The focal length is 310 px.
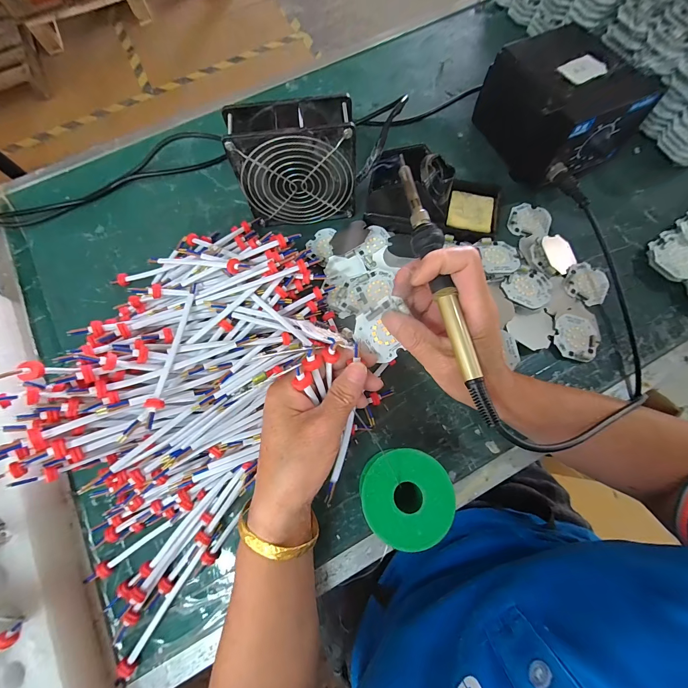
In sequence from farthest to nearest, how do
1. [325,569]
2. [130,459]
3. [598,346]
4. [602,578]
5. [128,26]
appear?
[128,26] → [598,346] → [325,569] → [130,459] → [602,578]

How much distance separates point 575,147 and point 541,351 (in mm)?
223

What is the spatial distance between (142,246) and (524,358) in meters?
0.458

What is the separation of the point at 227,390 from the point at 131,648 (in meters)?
0.227

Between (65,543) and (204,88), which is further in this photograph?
(204,88)

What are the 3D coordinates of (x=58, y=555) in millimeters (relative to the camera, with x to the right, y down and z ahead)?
(-247, 183, 269)

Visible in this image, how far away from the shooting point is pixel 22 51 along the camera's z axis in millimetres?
1450

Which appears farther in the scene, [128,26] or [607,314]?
[128,26]

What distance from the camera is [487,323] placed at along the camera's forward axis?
212 millimetres

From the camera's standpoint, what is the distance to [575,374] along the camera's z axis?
32.5 cm

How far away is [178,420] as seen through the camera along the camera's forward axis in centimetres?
26.6

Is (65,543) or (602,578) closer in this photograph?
(602,578)

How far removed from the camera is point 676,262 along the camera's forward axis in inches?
13.09

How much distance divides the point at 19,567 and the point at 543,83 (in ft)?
2.145

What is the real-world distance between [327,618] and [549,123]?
0.625 metres

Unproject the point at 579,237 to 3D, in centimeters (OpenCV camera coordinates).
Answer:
(27.9, -12.6, 36.8)

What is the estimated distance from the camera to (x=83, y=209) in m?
0.391

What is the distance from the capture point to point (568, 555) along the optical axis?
23.3 cm

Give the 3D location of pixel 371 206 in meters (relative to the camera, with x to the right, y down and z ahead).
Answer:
(0.032, -0.158, 0.357)

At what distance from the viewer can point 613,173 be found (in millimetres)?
381

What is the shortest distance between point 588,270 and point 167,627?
0.542 meters

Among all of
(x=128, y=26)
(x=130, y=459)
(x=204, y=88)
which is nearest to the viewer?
(x=130, y=459)

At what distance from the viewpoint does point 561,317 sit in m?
0.331
